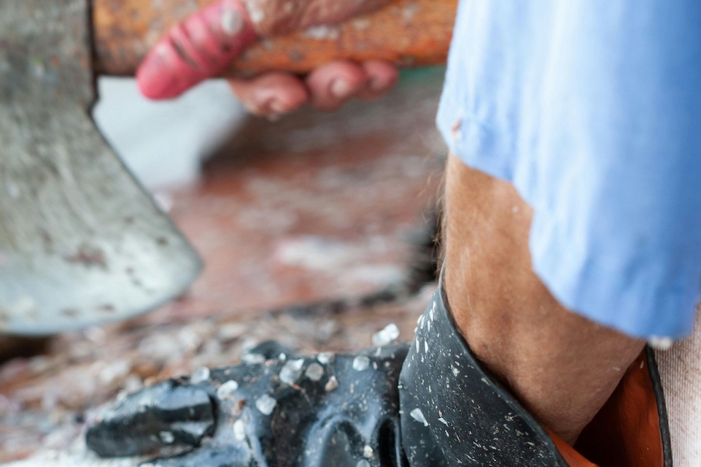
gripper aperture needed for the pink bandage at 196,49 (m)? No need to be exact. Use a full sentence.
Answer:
The breadth of the pink bandage at 196,49 is about 0.03 metres.
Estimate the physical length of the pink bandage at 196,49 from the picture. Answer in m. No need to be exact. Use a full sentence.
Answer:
Lengthwise, the pink bandage at 196,49 comes in at around 0.06 metres.
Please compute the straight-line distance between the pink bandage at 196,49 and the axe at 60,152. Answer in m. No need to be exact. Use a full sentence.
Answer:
Measured point to point, the pink bandage at 196,49 and the axe at 60,152 are 0.09 metres apart.
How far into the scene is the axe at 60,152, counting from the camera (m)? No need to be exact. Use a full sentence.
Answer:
The distance between the lens and the axe at 60,152 is 0.57 metres.
